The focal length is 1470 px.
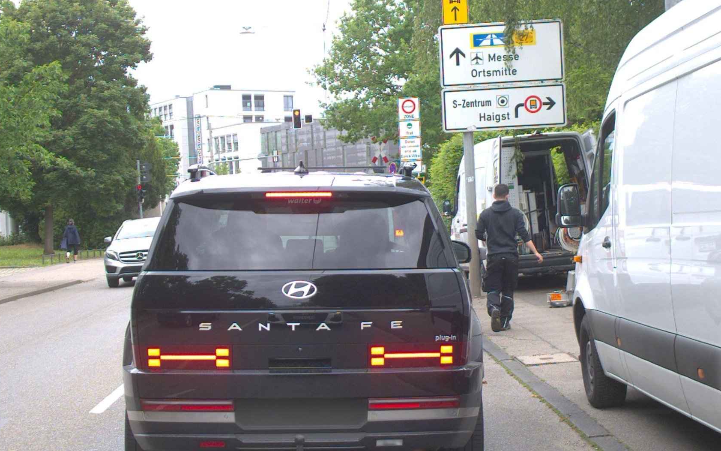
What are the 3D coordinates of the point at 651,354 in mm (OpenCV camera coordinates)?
(1725, 761, 8704)

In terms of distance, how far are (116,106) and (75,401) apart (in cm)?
4855

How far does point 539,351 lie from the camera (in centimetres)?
1531

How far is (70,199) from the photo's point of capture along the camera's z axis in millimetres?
60011

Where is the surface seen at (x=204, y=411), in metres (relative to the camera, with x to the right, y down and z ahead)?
(-0.75, 0.88, 7.01)

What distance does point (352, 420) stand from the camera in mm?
6982

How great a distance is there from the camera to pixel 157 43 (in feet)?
198

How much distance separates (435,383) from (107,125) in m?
52.7

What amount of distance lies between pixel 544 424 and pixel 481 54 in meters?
14.0

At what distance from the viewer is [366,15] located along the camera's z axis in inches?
2548

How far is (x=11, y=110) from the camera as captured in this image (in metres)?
36.0

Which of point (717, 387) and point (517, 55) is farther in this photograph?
point (517, 55)

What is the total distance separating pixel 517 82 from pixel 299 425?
17405mm

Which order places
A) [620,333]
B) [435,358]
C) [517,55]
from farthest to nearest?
1. [517,55]
2. [620,333]
3. [435,358]

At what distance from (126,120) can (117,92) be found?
1.15 m

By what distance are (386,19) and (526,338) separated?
48242mm

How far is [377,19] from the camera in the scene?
209 ft

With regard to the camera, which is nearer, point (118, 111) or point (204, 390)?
point (204, 390)

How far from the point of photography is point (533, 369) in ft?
45.2

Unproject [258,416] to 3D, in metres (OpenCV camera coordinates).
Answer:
(-0.48, 0.90, 6.97)

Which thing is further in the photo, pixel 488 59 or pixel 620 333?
pixel 488 59

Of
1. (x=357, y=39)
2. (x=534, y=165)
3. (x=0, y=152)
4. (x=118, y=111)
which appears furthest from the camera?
(x=357, y=39)

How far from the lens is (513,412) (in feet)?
36.3
